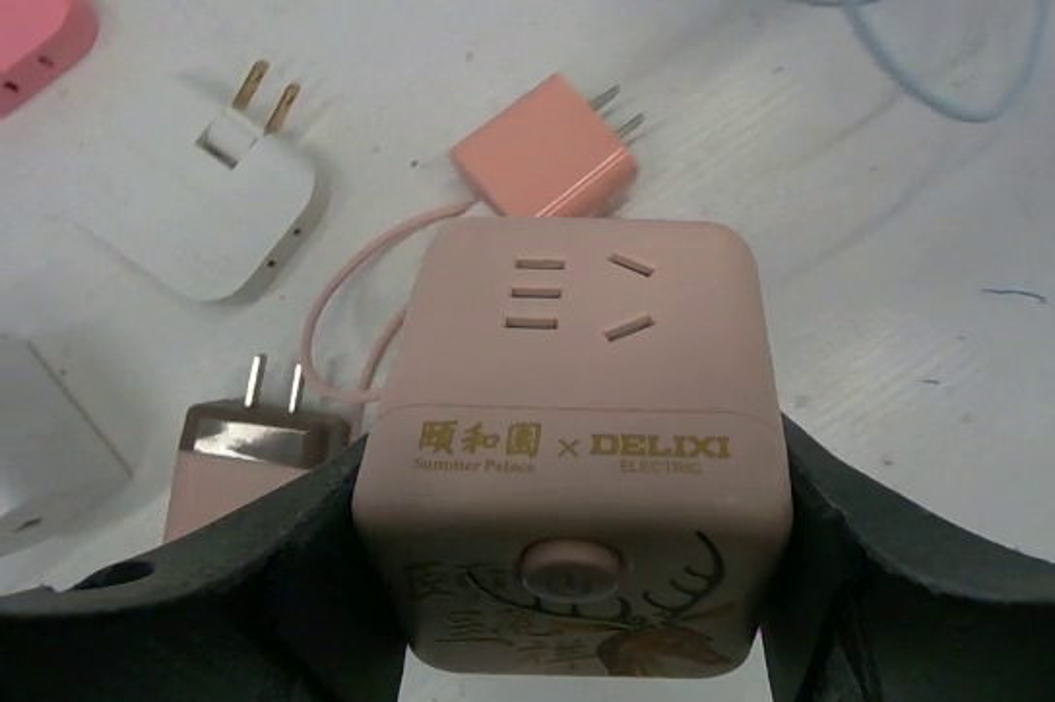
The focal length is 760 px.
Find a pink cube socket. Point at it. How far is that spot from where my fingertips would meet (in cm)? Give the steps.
Where the fingertips would meet: pixel (591, 410), depth ≈ 14.8 cm
Pink cube socket: pixel (573, 396), depth ≈ 9.8 cm
Forward = object depth - fingertip depth = 9.8 - 14.8 = -5.0 cm
Right of the fingertips ≈ 0.0 cm
Down from the fingertips ≈ -1.0 cm
Distance = √(forward² + right² + down²) = √((-5.0)² + 0.0² + (-1.0)²) = 5.1 cm
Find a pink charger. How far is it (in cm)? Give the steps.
Location: (547, 148)
Edges: (493, 207), (608, 122)
Apparent size = √((608 - 493)² + (207 - 122)²) = 143 px
True size ≈ 4.3 cm
Depth = focal length × true size / apparent size = 760 × 4.3 / 143 = 22.9 cm
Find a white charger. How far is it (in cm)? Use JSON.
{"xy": [204, 202], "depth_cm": 22.7}
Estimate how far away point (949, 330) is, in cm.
26.3
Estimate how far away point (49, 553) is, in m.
0.227
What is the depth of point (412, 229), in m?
0.247
